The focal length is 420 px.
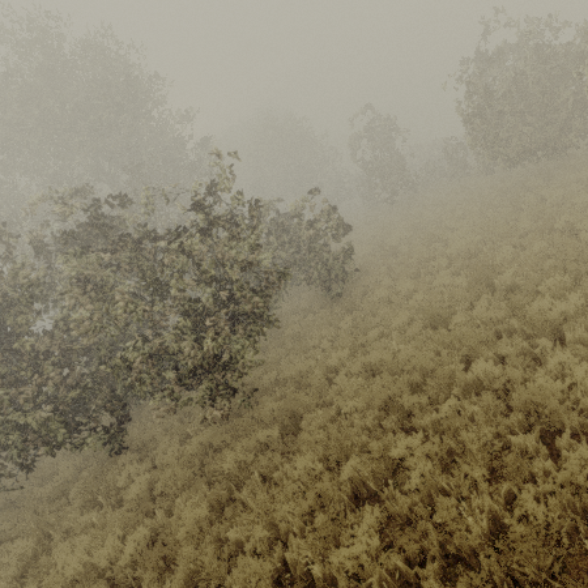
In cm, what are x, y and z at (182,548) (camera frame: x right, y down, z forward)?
(-164, 377, 683)

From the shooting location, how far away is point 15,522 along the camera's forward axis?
10.7 m

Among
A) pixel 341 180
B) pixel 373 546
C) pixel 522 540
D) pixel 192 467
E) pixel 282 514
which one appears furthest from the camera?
pixel 341 180

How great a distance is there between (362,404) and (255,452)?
2312 millimetres

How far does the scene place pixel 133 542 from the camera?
7.73 m

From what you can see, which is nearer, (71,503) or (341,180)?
(71,503)

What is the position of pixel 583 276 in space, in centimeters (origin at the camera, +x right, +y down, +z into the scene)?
(604, -38, 833)

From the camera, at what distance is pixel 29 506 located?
10.9 metres

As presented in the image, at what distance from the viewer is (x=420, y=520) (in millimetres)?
5431

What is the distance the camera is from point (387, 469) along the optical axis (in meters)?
6.44

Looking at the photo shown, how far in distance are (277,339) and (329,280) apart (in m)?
2.76

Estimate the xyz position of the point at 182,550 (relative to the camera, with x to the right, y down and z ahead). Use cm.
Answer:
(-169, 391, 702)

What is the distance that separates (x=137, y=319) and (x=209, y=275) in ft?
5.24

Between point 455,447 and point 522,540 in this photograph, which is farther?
point 455,447

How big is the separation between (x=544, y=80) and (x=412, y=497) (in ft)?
61.0

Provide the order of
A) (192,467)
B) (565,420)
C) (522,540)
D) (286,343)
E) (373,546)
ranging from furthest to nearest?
(286,343)
(192,467)
(565,420)
(373,546)
(522,540)

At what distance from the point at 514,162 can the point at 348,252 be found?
33.0ft

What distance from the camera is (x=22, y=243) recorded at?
65.1 feet

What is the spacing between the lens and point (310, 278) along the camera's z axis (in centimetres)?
1519

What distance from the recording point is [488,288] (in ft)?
32.0

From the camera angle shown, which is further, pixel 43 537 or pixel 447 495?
pixel 43 537

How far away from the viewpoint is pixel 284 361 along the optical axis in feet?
41.0

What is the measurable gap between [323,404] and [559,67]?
17393 mm
